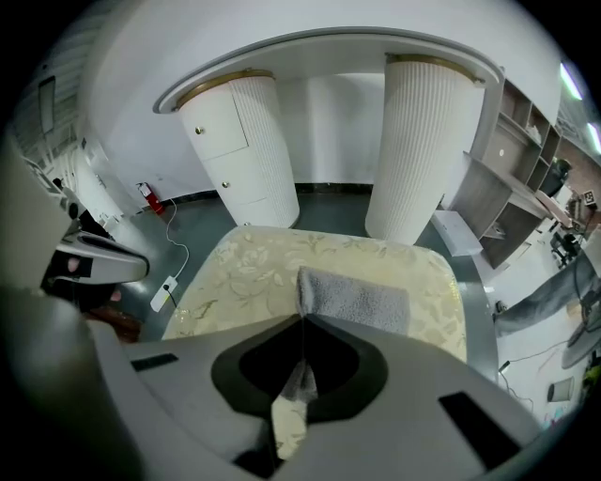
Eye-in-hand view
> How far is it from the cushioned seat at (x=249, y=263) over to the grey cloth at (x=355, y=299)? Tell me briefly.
I'd say 4.8 inches.
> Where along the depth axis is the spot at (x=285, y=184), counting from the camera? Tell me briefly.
Close to 24.9 inches.
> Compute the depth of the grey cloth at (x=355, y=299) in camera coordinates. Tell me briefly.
Somewhere near 4.4 inches.
